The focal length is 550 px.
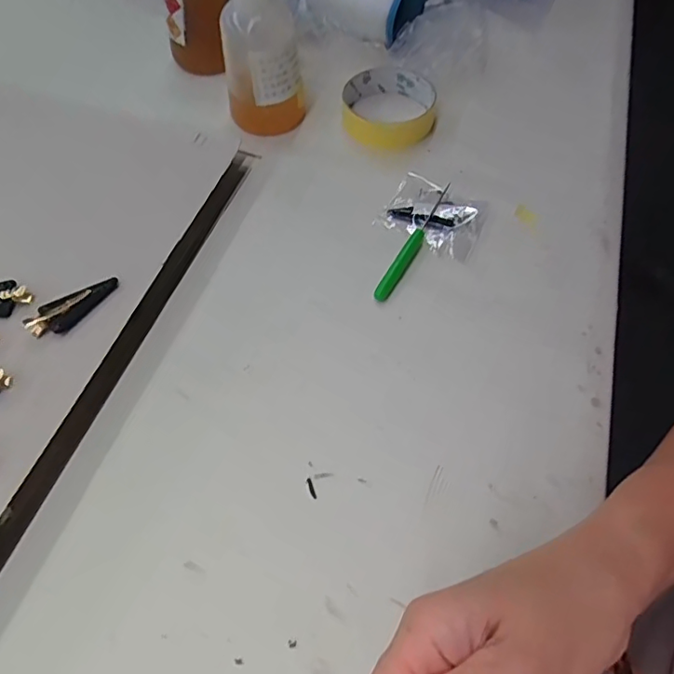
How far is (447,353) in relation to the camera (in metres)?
0.37

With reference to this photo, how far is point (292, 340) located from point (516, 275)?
0.562 feet

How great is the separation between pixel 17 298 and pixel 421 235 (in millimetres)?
278

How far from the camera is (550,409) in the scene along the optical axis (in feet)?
1.12

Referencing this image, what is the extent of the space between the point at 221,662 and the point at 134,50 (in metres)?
0.54

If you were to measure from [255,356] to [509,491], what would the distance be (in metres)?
0.17

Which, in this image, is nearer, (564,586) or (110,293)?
(564,586)

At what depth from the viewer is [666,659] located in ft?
1.09

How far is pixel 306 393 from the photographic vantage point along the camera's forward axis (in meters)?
0.35

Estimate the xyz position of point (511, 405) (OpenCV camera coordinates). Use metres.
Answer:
(0.109, 0.043, 0.346)

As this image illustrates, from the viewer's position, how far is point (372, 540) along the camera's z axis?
29.9 centimetres

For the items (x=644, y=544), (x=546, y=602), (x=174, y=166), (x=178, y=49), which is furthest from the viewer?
(x=178, y=49)

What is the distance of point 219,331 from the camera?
14.30 inches

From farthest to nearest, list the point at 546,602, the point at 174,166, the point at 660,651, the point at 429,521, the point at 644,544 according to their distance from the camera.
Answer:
the point at 174,166, the point at 660,651, the point at 429,521, the point at 644,544, the point at 546,602

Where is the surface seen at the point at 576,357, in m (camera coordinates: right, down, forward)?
(0.156, 0.014, 0.360)

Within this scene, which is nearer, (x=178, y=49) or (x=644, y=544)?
(x=644, y=544)

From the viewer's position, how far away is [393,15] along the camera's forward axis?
1.623ft

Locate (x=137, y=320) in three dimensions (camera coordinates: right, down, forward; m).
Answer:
(-0.128, -0.010, 0.353)

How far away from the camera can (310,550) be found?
11.64 inches

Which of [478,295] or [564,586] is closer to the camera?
[564,586]

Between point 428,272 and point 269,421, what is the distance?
15.7 centimetres

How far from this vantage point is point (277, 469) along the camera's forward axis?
31.9cm

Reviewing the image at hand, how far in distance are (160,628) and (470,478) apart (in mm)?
183
